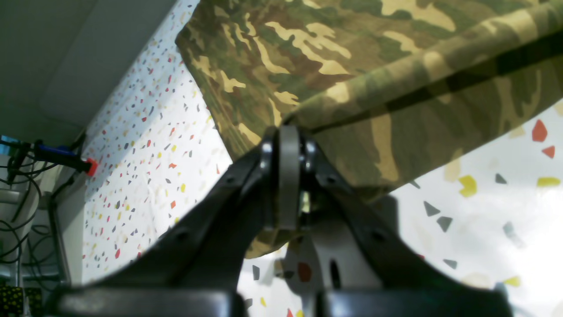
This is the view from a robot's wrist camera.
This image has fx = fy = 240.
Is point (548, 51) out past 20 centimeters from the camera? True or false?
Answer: False
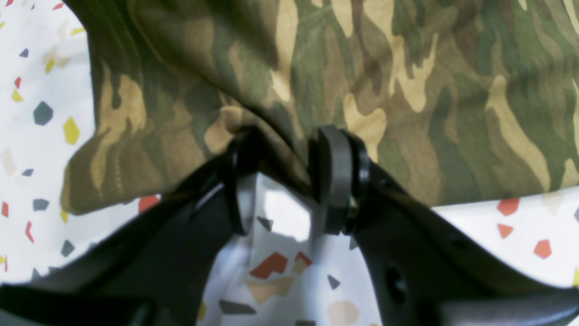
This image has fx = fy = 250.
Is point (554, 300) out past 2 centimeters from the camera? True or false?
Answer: True
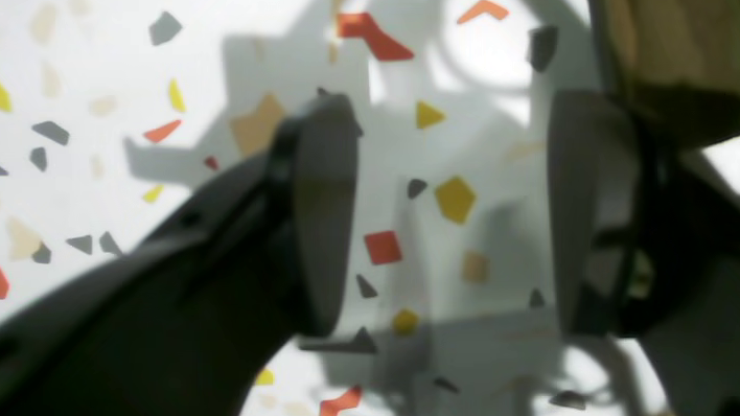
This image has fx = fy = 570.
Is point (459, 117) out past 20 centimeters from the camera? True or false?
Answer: False
